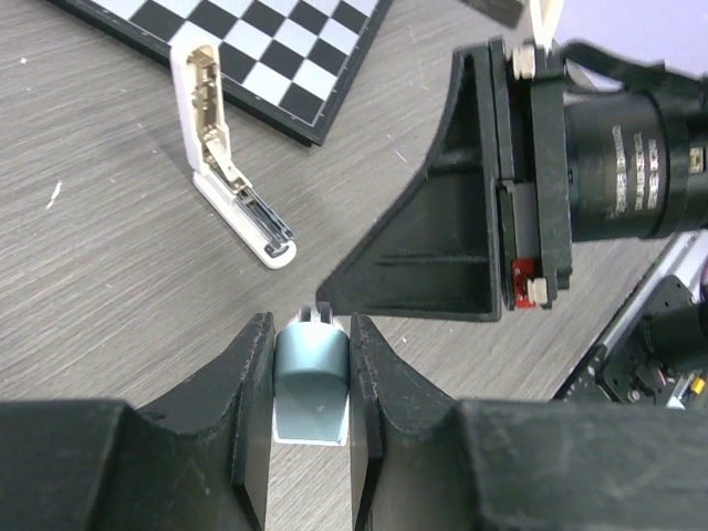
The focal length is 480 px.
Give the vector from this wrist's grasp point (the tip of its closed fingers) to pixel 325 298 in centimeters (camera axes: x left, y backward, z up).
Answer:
(-0.2, -6.2, 0.4)

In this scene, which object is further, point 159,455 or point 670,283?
point 670,283

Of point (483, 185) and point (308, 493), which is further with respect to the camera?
point (308, 493)

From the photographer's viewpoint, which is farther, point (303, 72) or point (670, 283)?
point (670, 283)

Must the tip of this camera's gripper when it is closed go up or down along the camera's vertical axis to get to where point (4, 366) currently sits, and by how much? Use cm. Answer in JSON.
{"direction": "down", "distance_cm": 4.4}

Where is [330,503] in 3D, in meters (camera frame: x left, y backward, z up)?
(0.017, -0.330, -0.166)

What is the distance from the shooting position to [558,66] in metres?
0.159

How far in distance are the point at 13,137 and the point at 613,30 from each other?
71.8 centimetres

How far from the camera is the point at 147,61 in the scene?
0.404m

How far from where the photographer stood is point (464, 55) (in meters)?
0.168

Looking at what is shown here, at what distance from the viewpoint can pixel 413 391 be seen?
0.086 meters

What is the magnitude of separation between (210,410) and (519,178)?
0.469 feet

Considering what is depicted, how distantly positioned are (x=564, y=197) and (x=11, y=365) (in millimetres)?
317

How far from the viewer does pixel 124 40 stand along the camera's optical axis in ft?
1.279

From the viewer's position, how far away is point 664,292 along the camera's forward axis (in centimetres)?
55.4

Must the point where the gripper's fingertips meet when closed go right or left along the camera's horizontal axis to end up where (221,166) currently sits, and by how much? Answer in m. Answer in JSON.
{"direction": "left", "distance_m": 0.085}

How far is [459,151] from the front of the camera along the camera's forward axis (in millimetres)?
180

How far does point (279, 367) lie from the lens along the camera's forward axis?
0.414 ft

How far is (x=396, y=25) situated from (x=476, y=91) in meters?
0.452

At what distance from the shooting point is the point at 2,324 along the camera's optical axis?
0.285 metres

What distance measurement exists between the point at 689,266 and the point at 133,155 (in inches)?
25.11

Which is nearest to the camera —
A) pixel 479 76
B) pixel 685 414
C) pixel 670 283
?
pixel 685 414

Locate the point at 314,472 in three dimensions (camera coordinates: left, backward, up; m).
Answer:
(0.028, -0.333, -0.146)

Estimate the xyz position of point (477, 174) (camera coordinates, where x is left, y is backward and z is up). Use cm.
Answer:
(-4.6, -18.3, 3.4)

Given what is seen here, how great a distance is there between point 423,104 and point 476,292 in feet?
1.264

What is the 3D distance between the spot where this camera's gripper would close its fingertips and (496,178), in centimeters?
8.4

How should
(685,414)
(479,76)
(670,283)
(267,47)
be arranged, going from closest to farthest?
1. (685,414)
2. (479,76)
3. (267,47)
4. (670,283)
